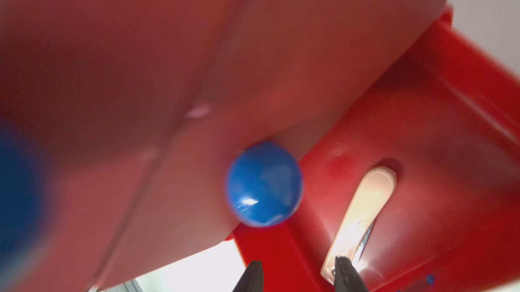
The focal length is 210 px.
The lateral move that lines the hand up with the round blue knob @ x=264, y=177 is 1.0cm to the left.
In the eye-in-hand camera, the up/down gap between the gripper's aim and the round blue knob @ x=264, y=177 is 4.3cm up.
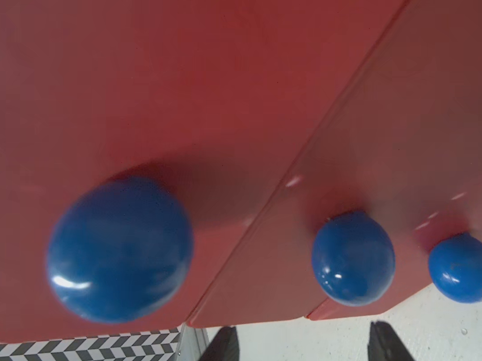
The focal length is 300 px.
The lateral move that lines the hand up with the blue knob @ x=118, y=260 is 3.7cm to the left.
In the eye-in-hand camera, the up/down gap between the gripper's aim and the blue knob @ x=118, y=260 is 4.4cm up.
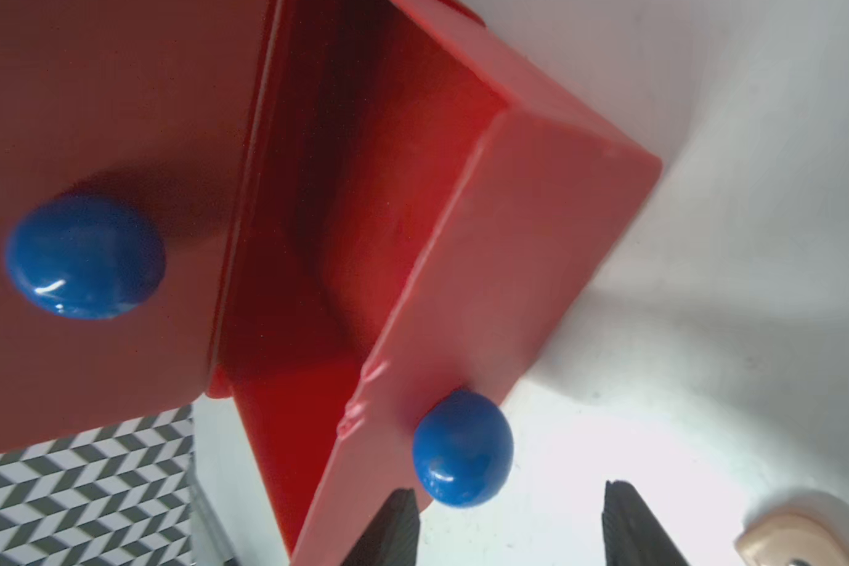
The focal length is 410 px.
The lateral move that lines the hand up with the round blue knob @ x=85, y=253 is 10.2cm to the left.
In the eye-in-hand camera, the up/down gap between the gripper's aim and the round blue knob @ x=85, y=253 is 4.3cm up.
